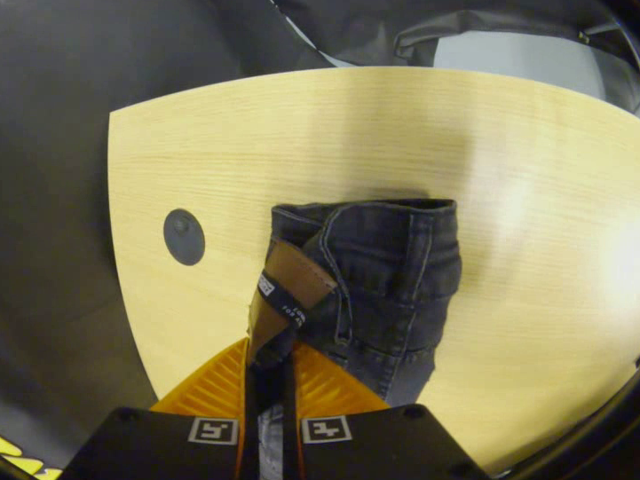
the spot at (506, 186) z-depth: 4.8 inches
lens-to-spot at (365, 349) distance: 5.1 inches
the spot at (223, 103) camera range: 6.5 inches
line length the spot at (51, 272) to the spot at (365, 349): 12.0 inches
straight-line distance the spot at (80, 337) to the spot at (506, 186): 16.7 inches
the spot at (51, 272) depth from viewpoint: 7.7 inches
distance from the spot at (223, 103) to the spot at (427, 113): 5.2 inches
